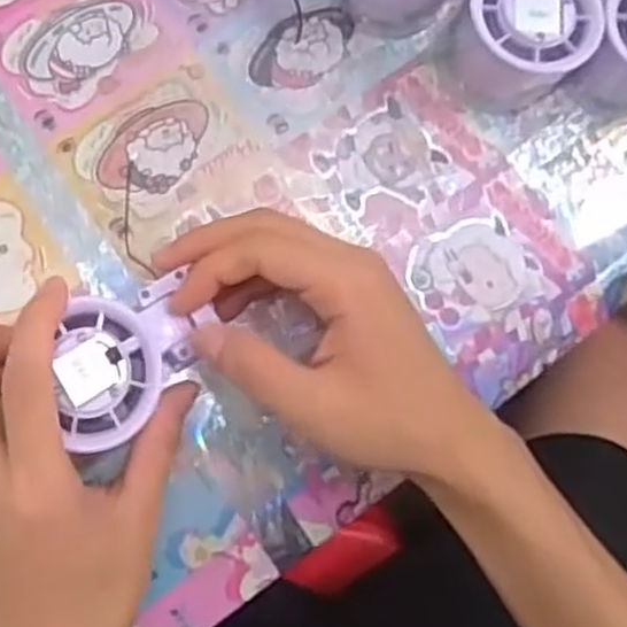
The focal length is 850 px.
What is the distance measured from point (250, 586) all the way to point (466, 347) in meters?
0.15

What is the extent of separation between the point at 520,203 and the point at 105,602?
260 millimetres

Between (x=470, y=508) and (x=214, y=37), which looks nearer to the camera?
(x=470, y=508)

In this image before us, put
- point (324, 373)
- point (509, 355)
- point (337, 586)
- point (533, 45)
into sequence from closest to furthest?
point (324, 373), point (533, 45), point (509, 355), point (337, 586)

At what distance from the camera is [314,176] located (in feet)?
1.35

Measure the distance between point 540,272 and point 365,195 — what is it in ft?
0.29

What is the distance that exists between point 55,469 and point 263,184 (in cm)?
16.8

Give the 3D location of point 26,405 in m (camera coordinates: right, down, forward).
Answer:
(-0.105, 0.034, 0.308)

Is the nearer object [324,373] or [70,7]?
[324,373]

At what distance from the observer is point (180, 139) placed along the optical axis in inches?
15.78

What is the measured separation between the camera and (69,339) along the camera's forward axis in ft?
1.08

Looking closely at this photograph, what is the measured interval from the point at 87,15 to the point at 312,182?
14.1cm

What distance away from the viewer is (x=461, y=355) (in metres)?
0.42

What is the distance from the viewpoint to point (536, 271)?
1.408 ft

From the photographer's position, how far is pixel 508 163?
0.43 meters

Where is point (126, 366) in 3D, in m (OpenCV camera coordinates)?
(-0.074, 0.020, 0.336)

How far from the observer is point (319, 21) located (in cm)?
42.1

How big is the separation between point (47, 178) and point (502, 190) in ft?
0.72

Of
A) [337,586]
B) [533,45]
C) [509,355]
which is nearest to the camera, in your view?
[533,45]

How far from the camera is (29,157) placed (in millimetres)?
384

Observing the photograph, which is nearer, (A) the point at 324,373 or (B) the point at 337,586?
(A) the point at 324,373

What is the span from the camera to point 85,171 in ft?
1.28

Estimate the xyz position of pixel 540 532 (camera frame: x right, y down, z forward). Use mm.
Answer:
(81, 78, 355)
